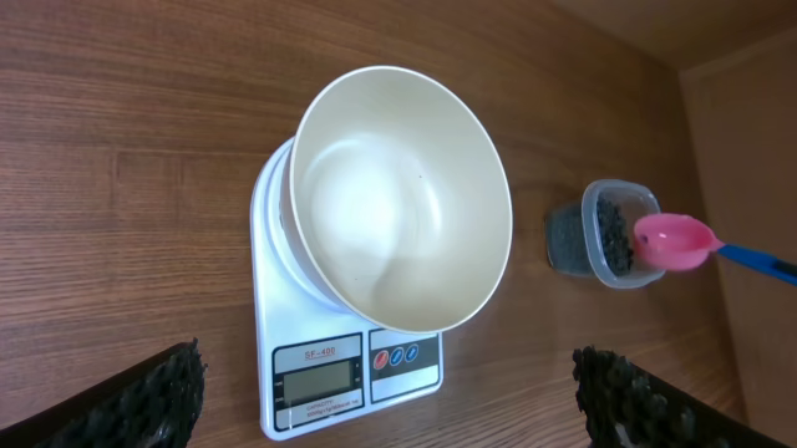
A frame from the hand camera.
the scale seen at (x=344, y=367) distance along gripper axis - 14.5 cm.
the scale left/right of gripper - Left.
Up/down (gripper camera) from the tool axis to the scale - Down.
